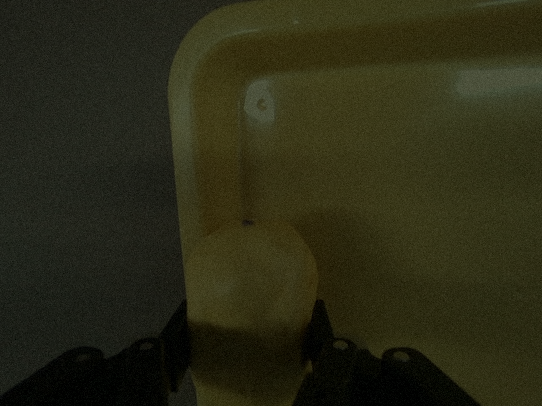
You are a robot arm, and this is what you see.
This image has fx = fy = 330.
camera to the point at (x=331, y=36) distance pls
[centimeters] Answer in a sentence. I'd estimate 14.9cm.
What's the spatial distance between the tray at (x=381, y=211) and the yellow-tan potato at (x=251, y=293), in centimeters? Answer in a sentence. The distance is about 8.7cm.
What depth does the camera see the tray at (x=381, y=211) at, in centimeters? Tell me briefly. 17.6cm.
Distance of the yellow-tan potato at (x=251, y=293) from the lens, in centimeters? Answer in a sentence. It's 12.8cm away.
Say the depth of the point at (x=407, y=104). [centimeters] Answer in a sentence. The depth is 16.0cm.
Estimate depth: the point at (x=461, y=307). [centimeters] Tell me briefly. Close to 17.4cm.
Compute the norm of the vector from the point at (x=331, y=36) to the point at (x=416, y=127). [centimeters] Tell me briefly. Around 6.0cm.
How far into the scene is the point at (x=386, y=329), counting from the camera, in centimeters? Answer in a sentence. I'd say 19.0cm.
